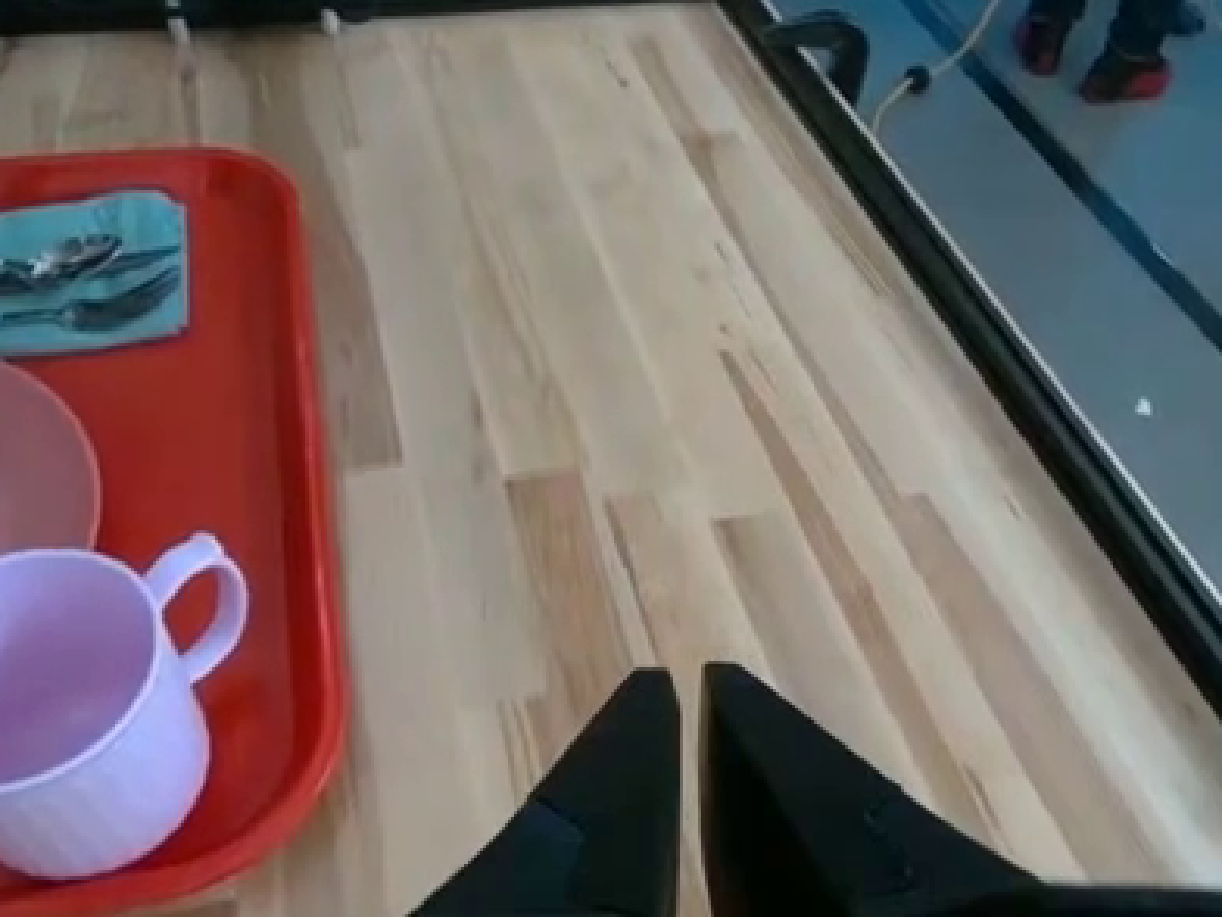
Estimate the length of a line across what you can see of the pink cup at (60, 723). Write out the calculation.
Actual span ~ 10.7 cm
Opposite edges: (44, 549), (75, 875)
Span in the image = sqrt((75 - 44)**2 + (875 - 549)**2) = 327 px
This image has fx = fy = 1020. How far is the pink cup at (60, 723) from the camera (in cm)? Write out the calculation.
Depth = focal length * actual span / span in the image = 1020 * 10.7 / 327 = 33.4 cm
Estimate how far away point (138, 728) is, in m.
0.31
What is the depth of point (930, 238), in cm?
61.8
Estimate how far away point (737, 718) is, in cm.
9.0
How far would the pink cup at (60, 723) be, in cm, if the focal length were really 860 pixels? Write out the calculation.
Depth = focal length * actual span / span in the image = 860 * 10.7 / 327 = 28.1 cm
